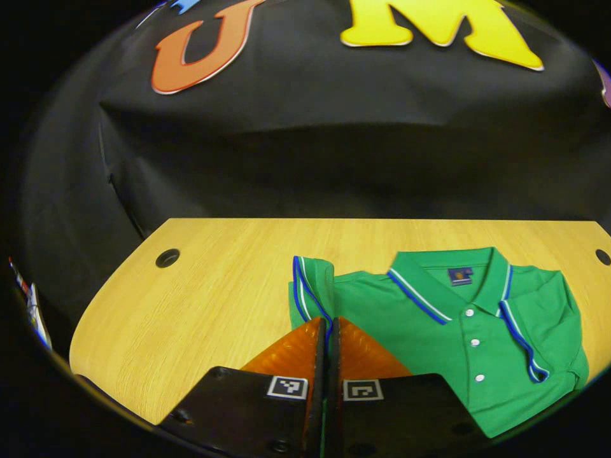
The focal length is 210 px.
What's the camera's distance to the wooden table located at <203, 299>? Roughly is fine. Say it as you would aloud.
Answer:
nine inches
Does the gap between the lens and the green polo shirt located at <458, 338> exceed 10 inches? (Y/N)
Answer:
N
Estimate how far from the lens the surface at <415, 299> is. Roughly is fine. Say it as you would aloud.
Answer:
seven inches
